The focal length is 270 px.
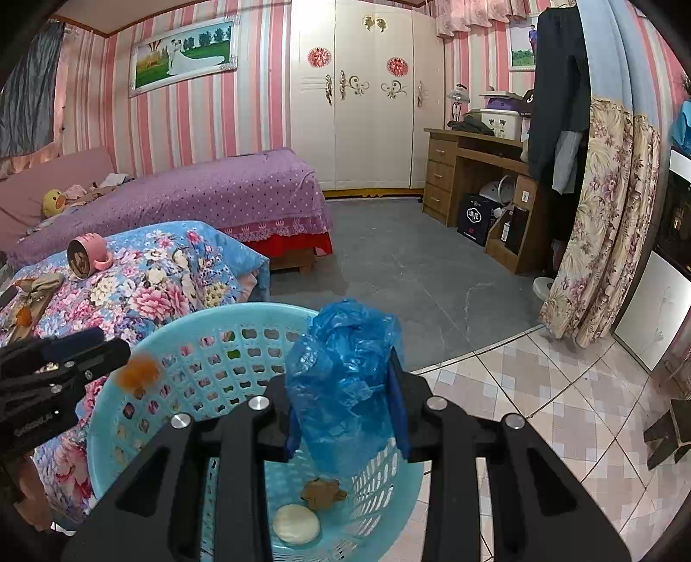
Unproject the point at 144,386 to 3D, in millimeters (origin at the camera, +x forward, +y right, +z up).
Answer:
(179, -184, -94)

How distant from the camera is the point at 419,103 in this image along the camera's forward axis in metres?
2.12

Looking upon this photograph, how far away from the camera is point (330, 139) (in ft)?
7.03

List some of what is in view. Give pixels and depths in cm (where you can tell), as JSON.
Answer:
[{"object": "purple bed", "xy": [242, 190], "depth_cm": 94.7}, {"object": "floral curtain", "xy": [605, 216]}, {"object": "wooden desk", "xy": [471, 173], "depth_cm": 165.4}, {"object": "white wardrobe", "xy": [367, 100], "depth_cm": 201.7}]

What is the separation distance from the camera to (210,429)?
2.60 inches

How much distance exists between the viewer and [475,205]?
1612mm

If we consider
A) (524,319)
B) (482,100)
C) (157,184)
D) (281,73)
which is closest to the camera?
(524,319)

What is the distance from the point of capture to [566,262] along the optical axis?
0.70 metres

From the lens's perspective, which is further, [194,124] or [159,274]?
[194,124]

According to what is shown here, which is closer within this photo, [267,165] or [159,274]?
[159,274]

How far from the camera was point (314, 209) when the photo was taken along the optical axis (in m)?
1.04

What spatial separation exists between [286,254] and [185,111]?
2.41 metres

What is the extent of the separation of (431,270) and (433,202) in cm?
94.6

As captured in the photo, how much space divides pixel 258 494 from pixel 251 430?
0.070 feet

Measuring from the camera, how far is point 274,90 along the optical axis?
221.9 centimetres

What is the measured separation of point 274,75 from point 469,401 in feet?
10.33

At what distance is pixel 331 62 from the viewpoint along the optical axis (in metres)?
1.75

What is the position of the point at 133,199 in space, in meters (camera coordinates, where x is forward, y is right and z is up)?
(0.920, -1.011, 0.402)
